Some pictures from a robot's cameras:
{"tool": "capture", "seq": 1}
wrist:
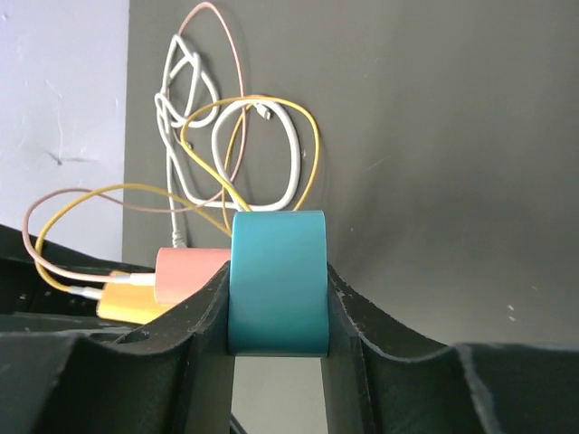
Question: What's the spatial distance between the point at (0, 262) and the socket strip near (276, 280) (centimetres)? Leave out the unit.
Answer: 21.6

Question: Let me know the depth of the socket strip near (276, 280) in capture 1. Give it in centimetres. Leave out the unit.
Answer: 10.9

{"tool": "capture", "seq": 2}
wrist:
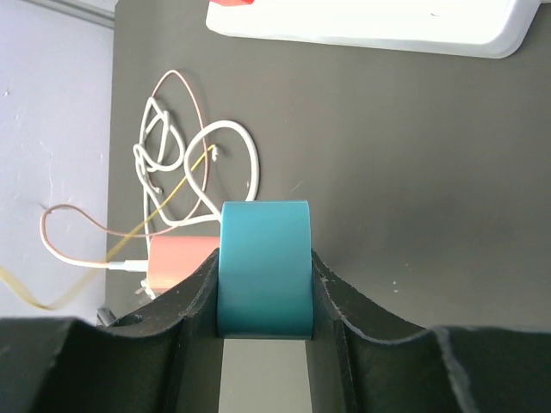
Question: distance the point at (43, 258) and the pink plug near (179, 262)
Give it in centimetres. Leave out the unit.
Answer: 80.4

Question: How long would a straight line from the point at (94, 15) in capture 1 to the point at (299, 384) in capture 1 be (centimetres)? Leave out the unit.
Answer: 80.5

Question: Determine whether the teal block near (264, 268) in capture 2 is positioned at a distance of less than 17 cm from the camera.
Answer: Yes

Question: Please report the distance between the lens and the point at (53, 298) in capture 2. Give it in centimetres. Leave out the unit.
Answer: 80.5

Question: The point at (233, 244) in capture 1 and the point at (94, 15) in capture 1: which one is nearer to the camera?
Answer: point at (233, 244) in capture 1

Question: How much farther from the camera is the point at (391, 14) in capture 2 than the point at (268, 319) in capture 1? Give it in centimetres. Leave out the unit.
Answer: 8.0

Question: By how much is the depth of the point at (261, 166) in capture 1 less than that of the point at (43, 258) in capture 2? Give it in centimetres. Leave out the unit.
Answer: 44.2

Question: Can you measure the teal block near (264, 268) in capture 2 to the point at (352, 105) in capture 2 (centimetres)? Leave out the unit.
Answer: 17.2

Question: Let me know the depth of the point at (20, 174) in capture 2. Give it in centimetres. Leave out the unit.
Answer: 74.4

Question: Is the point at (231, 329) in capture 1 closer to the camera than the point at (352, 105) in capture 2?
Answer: Yes

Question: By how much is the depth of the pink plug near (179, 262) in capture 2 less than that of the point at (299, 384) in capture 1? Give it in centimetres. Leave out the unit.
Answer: 14.2

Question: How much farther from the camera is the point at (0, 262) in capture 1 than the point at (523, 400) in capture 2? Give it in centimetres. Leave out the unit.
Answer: 19.5

